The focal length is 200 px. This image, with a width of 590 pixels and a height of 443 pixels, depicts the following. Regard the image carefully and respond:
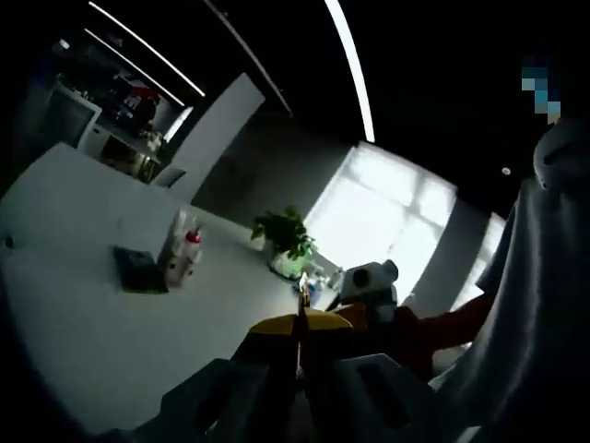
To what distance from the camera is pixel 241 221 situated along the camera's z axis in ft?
10.26

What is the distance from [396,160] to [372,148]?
16.67 inches

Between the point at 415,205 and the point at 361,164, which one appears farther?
the point at 361,164

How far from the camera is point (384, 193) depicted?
8.298 ft

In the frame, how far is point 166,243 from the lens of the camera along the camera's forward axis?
387 mm

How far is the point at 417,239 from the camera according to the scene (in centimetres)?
220.1

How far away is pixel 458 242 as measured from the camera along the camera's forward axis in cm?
194.4

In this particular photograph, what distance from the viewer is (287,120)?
3.50 m

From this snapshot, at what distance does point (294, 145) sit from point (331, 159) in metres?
0.75

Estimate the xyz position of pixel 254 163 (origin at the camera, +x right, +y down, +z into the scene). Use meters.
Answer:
(-0.792, -1.032, 3.388)

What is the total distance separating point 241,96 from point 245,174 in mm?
1408

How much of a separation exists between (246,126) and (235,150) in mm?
654

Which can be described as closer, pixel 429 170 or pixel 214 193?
pixel 429 170

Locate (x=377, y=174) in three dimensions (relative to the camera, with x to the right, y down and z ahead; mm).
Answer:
(1149, -668, 2637)

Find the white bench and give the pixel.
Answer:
(83, 305)

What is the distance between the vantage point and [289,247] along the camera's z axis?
3.829 ft

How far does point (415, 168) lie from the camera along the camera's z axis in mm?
2437

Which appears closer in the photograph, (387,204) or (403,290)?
(403,290)
